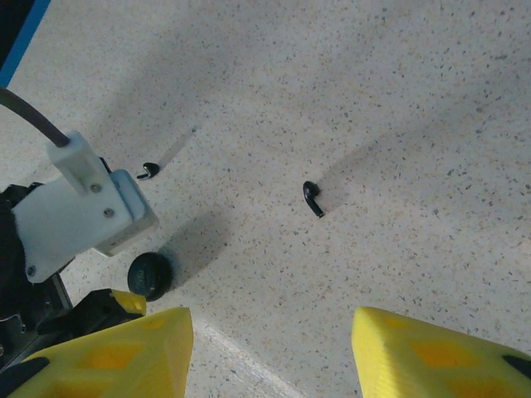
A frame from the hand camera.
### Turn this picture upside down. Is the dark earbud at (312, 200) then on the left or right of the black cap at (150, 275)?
Left

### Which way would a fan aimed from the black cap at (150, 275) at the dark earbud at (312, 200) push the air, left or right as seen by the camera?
Right

